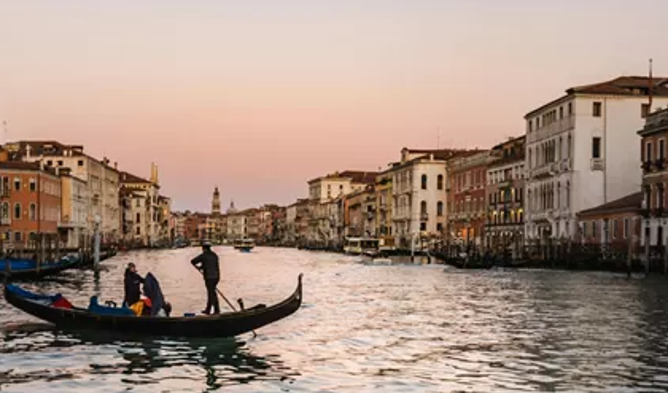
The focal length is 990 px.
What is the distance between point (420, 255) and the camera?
236 feet

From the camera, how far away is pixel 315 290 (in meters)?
31.1

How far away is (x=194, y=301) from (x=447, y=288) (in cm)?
891

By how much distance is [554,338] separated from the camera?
15.7 meters

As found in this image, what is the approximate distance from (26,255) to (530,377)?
4413 cm

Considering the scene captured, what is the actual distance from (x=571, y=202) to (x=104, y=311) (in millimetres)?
41637

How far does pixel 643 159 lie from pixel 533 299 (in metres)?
21.0

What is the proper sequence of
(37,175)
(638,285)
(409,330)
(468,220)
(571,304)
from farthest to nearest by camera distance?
(468,220) → (37,175) → (638,285) → (571,304) → (409,330)

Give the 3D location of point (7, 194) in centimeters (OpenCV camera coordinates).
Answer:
(-2063, -17, 6072)

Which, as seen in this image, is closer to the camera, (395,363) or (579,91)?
(395,363)

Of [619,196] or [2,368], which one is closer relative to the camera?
[2,368]

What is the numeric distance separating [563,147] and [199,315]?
1681 inches

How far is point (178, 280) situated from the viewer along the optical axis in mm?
38752

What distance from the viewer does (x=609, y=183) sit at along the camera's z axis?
5250 cm

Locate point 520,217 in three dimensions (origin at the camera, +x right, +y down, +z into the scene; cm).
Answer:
(1139, 133, 6257)

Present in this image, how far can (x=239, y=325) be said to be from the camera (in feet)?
45.4

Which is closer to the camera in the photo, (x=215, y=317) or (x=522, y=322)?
(x=215, y=317)

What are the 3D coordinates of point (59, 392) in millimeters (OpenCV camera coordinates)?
(-2735, 1953, 9548)

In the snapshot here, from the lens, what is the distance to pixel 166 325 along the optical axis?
535 inches

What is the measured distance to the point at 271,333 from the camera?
52.8 feet

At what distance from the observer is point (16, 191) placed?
62293 millimetres

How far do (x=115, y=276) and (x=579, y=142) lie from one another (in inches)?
984

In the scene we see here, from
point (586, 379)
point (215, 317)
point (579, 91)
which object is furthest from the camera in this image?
point (579, 91)
